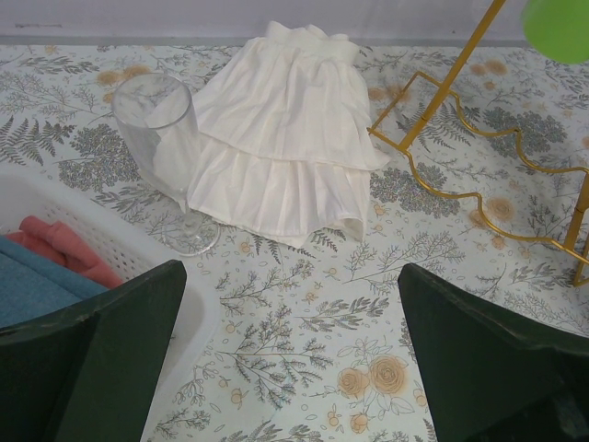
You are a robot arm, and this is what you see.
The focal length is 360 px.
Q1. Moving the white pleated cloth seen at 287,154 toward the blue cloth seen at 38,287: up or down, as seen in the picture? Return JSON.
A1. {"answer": "down"}

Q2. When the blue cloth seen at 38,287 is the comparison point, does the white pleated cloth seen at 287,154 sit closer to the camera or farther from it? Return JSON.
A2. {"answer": "farther"}

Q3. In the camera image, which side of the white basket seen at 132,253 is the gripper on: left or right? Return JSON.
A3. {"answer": "right"}

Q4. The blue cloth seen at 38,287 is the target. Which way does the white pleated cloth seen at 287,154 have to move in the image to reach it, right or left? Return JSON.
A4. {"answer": "left"}

